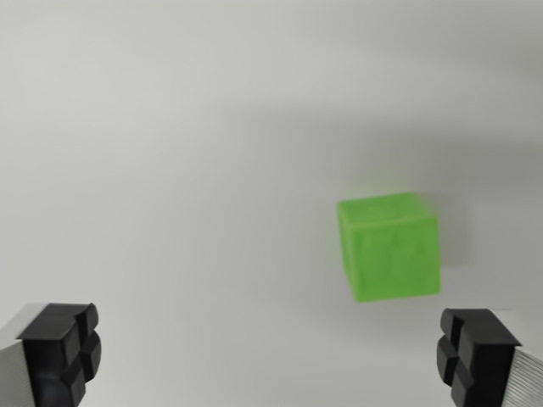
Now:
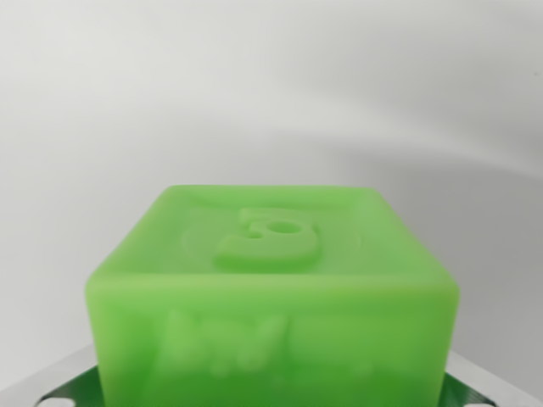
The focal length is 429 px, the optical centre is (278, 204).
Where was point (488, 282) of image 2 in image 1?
[522, 267]
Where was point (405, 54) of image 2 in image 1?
[440, 120]
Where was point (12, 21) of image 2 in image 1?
[172, 139]
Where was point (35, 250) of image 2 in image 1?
[197, 287]
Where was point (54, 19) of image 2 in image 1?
[201, 134]
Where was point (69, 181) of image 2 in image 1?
[217, 236]
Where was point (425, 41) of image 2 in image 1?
[453, 109]
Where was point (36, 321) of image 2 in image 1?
[200, 337]
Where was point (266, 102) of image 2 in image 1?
[347, 165]
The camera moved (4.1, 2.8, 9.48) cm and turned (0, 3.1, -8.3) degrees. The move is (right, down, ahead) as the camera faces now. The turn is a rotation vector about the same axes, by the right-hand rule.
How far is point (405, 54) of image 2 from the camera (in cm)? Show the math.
Same point in image 1: (440, 120)
Lens distortion: small
Without the rotation = (440, 120) rotated by (0, -3.1, 8.3) degrees = (424, 144)
Shift in y = 144 - 54 = 90 px
Pixels from centre = 144 - 204 = -60 px
Depth = (focal length * move down - pixels from centre * move ahead) / shift = (429 * 2.8 - (-60) * 9.48) / 90 = (1201.2 - (-568.8)) / 90 = 1770 / 90 = 19.7 cm
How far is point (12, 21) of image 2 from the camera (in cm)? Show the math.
Same point in image 1: (172, 139)
Lens distortion: small
Without the rotation = (172, 139) rotated by (0, -3.1, 8.3) degrees = (158, 122)
Shift in x = 158 - 12 = 146 px
Pixels from centre = 158 - 278 = -120 px
Depth = (focal length * move right - pixels from centre * move ahead) / shift = (429 * 4.1 - (-120) * 9.48) / 146 = (1758.9 - (-1137.6)) / 146 = 2896.5 / 146 = 19.8 cm
